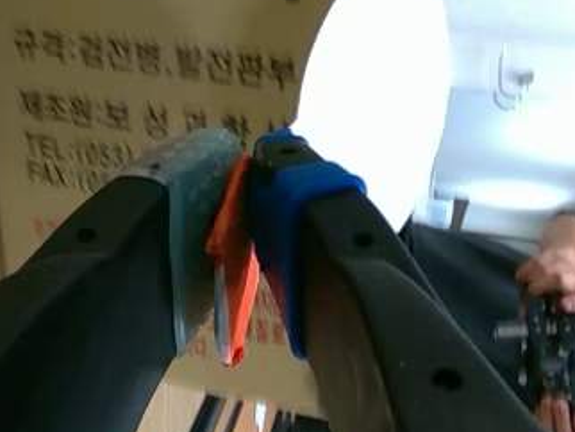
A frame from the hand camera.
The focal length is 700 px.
What is the direct line distance between pixel x=466, y=397 and pixel x=295, y=59? [centimetres] -> Just about 10.3 centimetres.
Distance of pixel x=468, y=20 from the lens? [centimetres] -> Roughly 258.0 centimetres from the viewpoint.
camera to pixel x=252, y=225 distance pls
[centimetres] -> The depth is 11.2 centimetres.
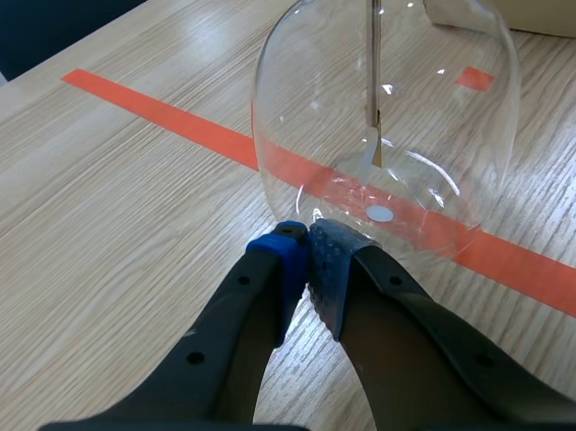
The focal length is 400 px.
What is the direct line distance between pixel x=538, y=111 and pixel x=370, y=293? [centimetres] -> Just about 17.9 centimetres.
Distance of pixel x=474, y=394 from the lens? [centimetres] -> Roughly 6.1 centimetres from the viewpoint.
camera to pixel x=379, y=183 distance pls
[centimetres] -> The depth is 19.7 centimetres.
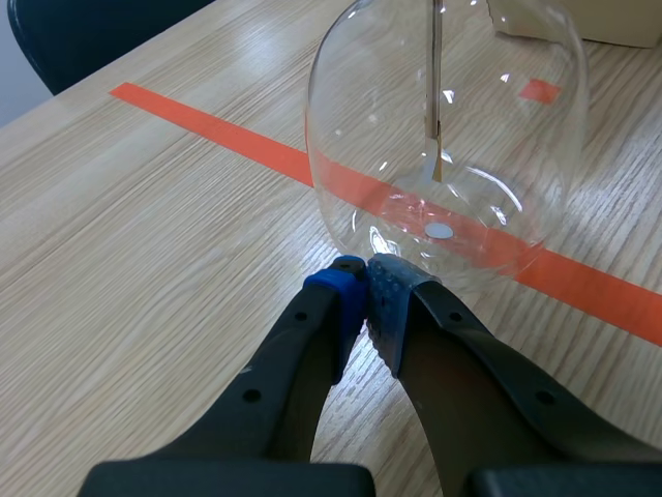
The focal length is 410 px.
What is the direct line distance between pixel x=570, y=191 and pixel x=96, y=127? [centimetres] -> Just about 33.1 centimetres.
Distance of pixel x=570, y=191 from the lens? [centimetres] -> Roughly 18.0 centimetres from the viewpoint.
camera to pixel x=181, y=360 distance pls
[centimetres] -> The depth is 16.8 centimetres.
